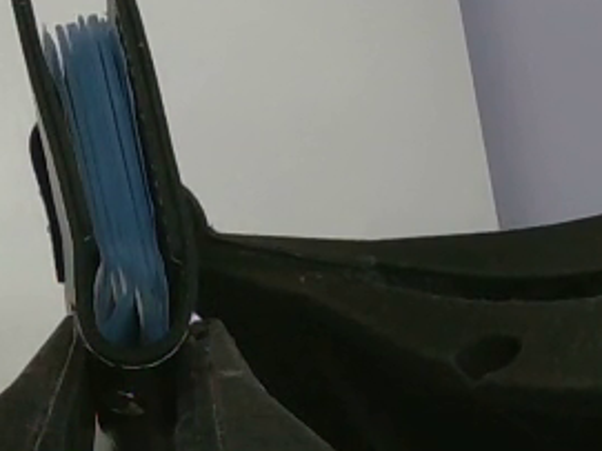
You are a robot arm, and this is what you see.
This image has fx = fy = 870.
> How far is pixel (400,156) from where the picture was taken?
27.0 inches.
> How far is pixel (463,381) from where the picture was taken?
4.9 inches.
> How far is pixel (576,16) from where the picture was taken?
29.8 inches.
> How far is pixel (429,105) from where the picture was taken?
28.7 inches.
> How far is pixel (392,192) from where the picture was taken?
26.5 inches.
